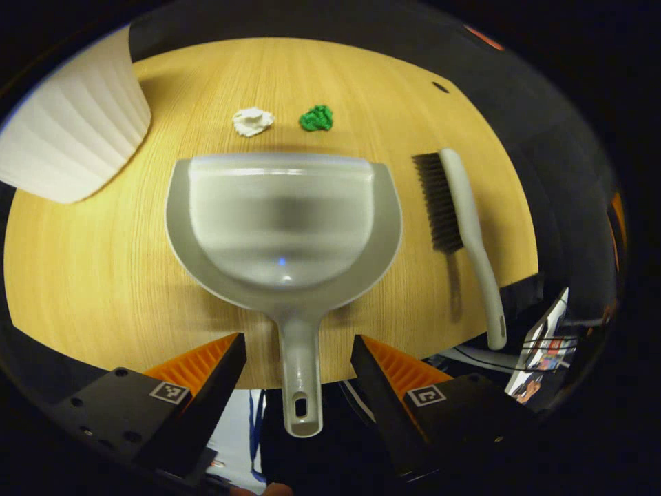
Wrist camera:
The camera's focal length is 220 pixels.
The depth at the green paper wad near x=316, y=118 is 263 mm.
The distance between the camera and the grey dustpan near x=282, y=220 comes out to 213 mm.
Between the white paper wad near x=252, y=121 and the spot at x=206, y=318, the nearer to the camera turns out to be the spot at x=206, y=318.
